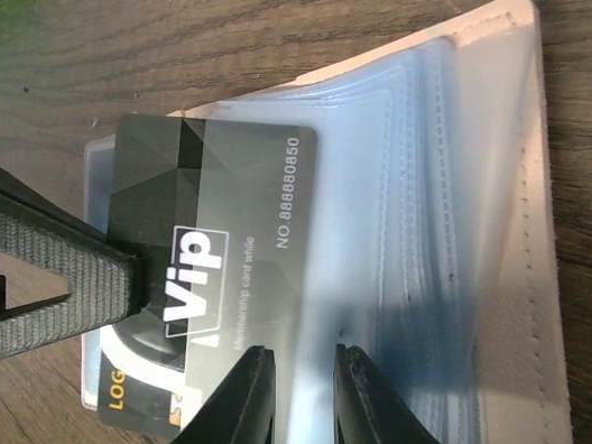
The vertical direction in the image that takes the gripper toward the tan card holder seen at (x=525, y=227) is up.
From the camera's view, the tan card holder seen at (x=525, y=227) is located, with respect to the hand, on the right.
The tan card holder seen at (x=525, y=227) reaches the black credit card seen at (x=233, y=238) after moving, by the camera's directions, 6 centimeters left, 0 centimeters down and 3 centimeters forward.
